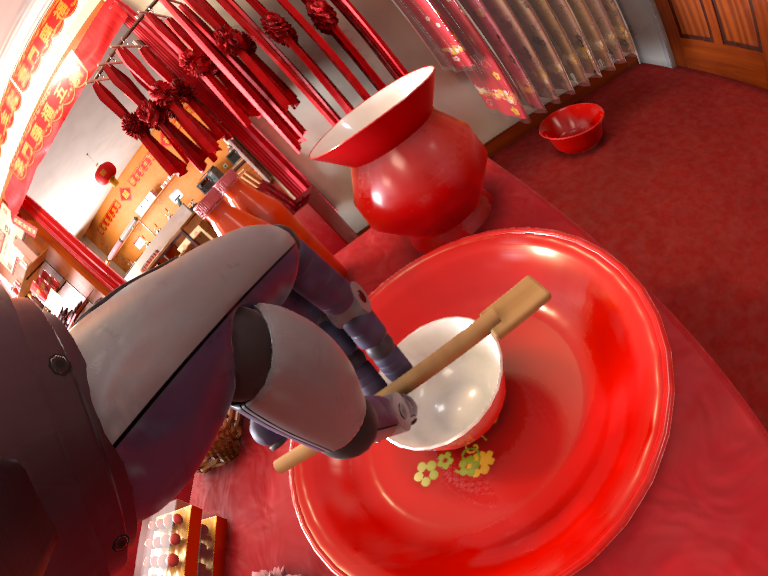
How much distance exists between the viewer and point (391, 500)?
0.890 ft

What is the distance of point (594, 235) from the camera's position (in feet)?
3.521

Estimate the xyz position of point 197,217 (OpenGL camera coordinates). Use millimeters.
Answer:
(-4146, 1567, -7000)

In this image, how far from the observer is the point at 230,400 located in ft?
0.226

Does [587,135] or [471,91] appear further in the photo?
[471,91]

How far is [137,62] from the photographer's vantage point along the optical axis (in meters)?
1.032

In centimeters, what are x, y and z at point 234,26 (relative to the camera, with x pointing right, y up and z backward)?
(-73.4, 128.5, -129.3)

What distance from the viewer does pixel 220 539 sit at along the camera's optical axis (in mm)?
342

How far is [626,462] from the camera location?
0.148m

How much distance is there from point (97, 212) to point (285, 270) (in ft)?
31.104

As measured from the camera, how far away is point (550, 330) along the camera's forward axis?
28.8 cm

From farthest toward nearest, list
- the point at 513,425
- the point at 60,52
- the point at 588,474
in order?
the point at 60,52
the point at 513,425
the point at 588,474

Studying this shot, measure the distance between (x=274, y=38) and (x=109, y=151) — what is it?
5462 millimetres

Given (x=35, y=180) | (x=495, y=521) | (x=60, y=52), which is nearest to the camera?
(x=495, y=521)

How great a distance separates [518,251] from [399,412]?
0.230 m

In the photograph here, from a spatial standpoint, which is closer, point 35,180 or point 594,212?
point 594,212

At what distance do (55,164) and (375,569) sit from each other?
198.92 inches

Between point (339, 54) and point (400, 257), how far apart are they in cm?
147.0

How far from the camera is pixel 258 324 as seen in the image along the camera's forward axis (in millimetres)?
81

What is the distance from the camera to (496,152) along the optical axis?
6.077 ft

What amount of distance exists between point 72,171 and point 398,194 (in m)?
5.613

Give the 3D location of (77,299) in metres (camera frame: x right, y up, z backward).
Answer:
(-2.382, -0.089, -2.017)

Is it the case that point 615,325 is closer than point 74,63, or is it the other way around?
point 615,325
